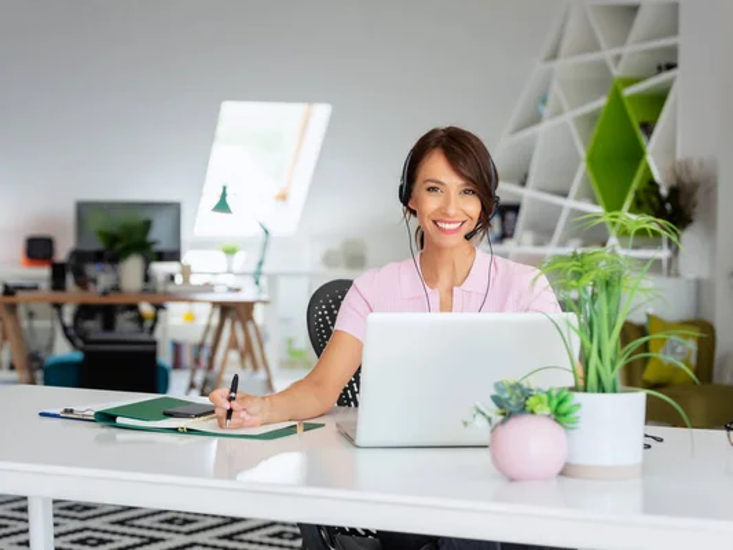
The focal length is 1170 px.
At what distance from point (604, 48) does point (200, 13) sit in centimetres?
283

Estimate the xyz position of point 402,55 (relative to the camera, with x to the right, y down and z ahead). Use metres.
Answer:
(0.26, -1.60, 8.52)

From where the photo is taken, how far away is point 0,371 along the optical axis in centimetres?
969

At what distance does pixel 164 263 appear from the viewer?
884 centimetres

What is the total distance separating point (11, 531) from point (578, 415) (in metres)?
2.97

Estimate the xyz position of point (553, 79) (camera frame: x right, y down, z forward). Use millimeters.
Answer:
(1370, -1435, 8564)

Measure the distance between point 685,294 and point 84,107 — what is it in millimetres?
4762

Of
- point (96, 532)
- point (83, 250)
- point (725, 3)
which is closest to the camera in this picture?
point (96, 532)

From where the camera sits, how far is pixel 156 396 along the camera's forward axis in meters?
2.39

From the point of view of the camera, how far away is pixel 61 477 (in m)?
1.69

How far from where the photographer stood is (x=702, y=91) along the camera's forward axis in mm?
6986

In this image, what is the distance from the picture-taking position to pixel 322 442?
1.93 metres

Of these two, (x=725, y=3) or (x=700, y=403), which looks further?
(x=725, y=3)

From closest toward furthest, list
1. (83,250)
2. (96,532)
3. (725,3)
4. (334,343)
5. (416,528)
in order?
(416,528) → (334,343) → (96,532) → (725,3) → (83,250)

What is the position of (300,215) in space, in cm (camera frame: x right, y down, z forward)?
(-57, -52, 1007)

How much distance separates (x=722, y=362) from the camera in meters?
6.54

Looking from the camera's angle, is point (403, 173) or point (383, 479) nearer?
point (383, 479)

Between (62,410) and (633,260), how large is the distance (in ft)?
3.59

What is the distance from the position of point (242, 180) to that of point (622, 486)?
893 cm

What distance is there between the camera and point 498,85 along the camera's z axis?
28.9 ft

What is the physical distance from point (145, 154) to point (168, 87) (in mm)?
830

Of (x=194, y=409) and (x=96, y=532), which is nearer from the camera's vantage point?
(x=194, y=409)

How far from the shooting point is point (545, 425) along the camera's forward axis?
160 cm
